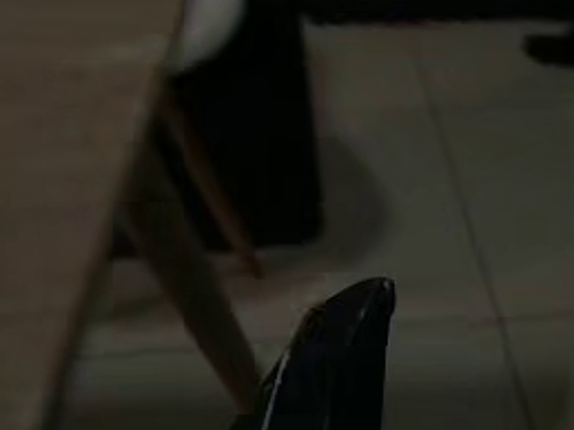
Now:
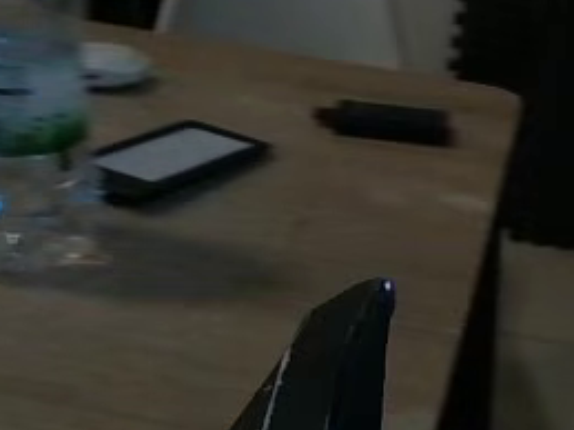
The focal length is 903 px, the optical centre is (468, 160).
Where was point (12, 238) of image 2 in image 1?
out of view
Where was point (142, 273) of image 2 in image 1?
out of view
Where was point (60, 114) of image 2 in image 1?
out of view
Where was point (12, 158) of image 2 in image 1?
out of view
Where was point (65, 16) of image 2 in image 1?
out of view
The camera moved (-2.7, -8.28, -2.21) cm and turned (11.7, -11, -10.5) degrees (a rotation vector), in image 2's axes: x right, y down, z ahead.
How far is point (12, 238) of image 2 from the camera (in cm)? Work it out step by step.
In image 1: out of view, so can't triangulate
Depth ≈ 35.8 cm
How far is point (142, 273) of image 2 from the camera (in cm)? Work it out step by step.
In image 1: out of view, so can't triangulate
Depth ≈ 38.5 cm
